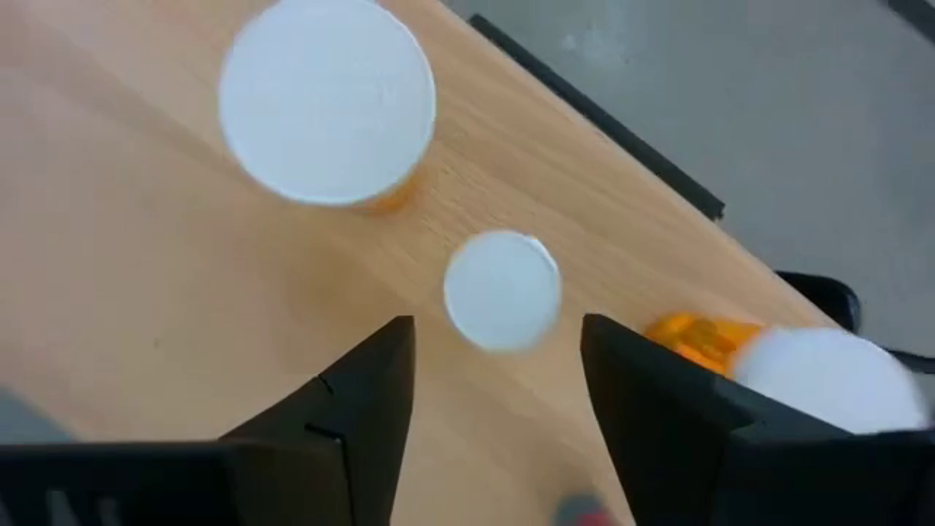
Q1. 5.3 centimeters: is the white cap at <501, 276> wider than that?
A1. nope

